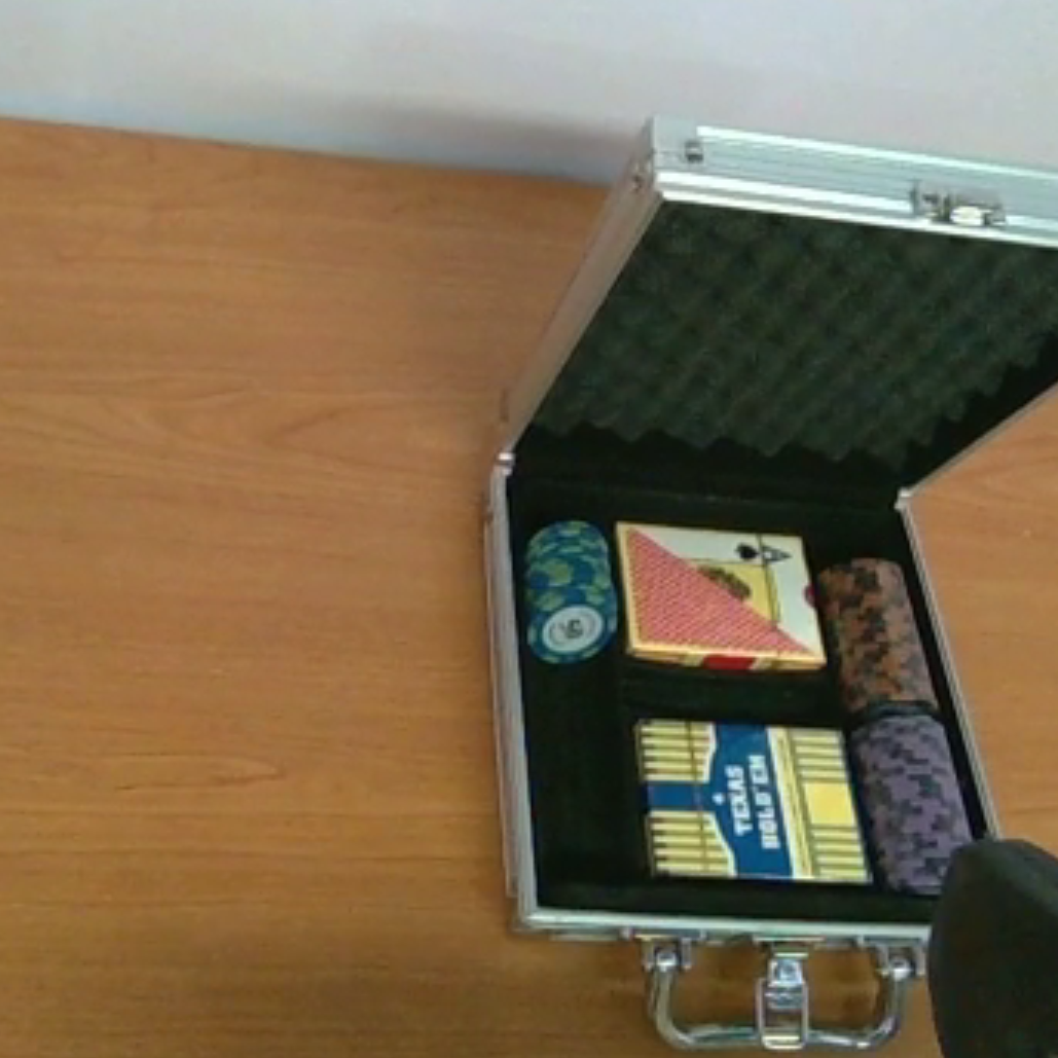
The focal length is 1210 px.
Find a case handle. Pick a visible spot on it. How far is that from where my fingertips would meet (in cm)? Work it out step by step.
Where the fingertips would meet: at (380, 913), depth ≈ 9.5 cm
Case handle: at (785, 1028), depth ≈ 45.8 cm
Forward = object depth - fingertip depth = 45.8 - 9.5 = 36.3 cm
Right of the fingertips ≈ 15.8 cm
Down from the fingertips ≈ 17.6 cm
Distance = √(forward² + right² + down²) = √(36.3² + 15.8² + 17.6²) = 43.3 cm
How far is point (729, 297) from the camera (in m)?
0.44
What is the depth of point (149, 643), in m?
0.52
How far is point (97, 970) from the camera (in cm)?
44.3
